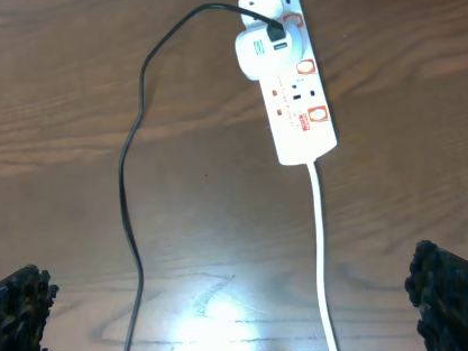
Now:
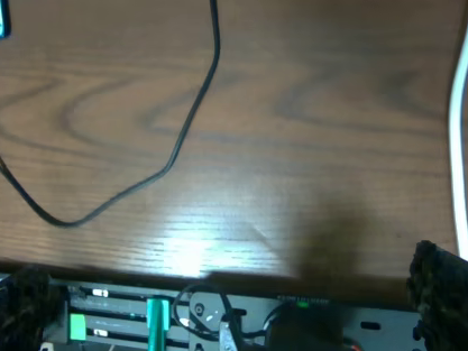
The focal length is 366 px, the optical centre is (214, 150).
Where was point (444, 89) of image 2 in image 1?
[314, 283]
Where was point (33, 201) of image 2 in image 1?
out of view
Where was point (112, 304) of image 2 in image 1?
out of view
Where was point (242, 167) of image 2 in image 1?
out of view
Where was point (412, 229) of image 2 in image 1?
out of view
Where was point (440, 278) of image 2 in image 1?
on the gripper
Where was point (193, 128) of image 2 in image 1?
[134, 337]
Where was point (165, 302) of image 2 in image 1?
out of view
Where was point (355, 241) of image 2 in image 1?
out of view
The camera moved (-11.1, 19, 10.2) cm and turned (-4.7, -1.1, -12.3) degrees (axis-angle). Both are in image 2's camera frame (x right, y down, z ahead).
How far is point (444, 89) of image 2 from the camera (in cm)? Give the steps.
Match in image 1: (314, 283)
Lens distortion: small
With the camera's turn undone = (314, 283) rotated by (4.7, 1.1, 12.3) degrees = (292, 269)
Disparity in y = 269 − 89 = 180 px
Pixels from centre = 269 − 150 = 119 px
Depth = (focal length × move down − pixels from centre × move ahead) ÷ disparity = (366 × 19 − 119 × 10.2) ÷ 180 = (6954 − 1213.8) ÷ 180 = 5740.2 ÷ 180 = 31.9 cm
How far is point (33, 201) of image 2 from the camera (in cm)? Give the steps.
Match in image 1: out of view, so can't triangulate
Estimated depth ≈ 39.9 cm
